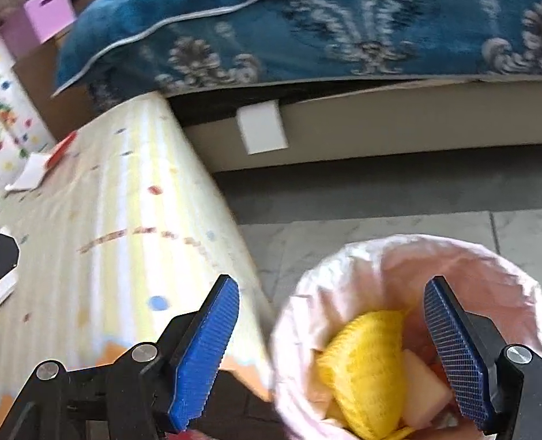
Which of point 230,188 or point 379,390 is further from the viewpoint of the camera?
point 230,188

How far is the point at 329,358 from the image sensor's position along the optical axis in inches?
12.50

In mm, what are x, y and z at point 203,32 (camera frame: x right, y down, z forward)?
(-113, -282, 487)

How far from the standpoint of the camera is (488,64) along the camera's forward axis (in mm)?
403

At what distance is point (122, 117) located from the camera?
0.474m

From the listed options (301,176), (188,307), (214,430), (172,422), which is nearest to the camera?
(172,422)

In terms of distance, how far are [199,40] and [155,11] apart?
0.088 meters

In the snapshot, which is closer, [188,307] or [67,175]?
[188,307]

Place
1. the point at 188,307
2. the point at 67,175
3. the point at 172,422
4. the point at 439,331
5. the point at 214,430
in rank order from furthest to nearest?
the point at 214,430 > the point at 67,175 > the point at 188,307 > the point at 439,331 > the point at 172,422

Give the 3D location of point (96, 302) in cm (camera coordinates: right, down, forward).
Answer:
(-12.7, 6.0, 22.9)

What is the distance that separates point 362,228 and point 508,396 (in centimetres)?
64.3

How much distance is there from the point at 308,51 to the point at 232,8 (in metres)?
0.128

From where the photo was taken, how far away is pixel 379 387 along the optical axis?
333 mm

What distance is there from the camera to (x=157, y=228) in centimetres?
29.4

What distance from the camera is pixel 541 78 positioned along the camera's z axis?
0.390 meters

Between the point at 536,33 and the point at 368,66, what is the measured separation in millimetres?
259

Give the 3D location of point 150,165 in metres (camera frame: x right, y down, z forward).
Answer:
(-0.134, -0.057, 0.373)

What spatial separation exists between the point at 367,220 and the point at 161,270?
52.0cm

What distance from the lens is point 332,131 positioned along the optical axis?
0.604m

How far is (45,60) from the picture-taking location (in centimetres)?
115.7

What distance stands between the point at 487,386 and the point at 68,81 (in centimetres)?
71.8

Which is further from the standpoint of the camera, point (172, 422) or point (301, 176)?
point (301, 176)

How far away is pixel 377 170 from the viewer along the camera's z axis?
2.543 ft
